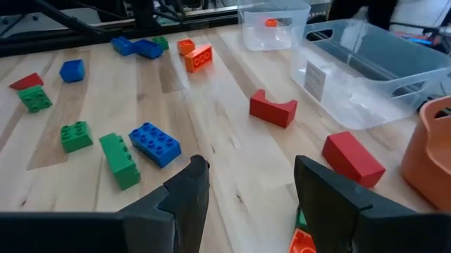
- For the next grasp on the blue brick at (157, 145), shift left or shift right? Tell me briefly.
- Pretty sure it's left.
- Determine the axial distance between the fingertips and the blue brick at (157, 145). Tell me briefly.
- Around 6.1 inches forward.
- Is the red block at (351, 161) within a radius of 20 inches around the gripper fingertips?
- Yes
